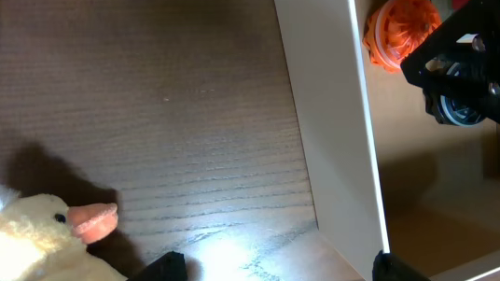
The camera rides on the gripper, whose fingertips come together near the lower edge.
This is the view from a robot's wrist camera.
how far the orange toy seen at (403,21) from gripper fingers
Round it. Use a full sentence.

Right now, the orange toy seen at (403,21) is 19 centimeters from the gripper tips.

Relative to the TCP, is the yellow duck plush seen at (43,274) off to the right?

No

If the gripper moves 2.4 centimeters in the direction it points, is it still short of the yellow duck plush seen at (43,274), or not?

Yes

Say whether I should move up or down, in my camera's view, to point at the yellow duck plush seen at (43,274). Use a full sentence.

Judging by the wrist camera, the tool tip reaches alignment with the yellow duck plush seen at (43,274) by moving down.

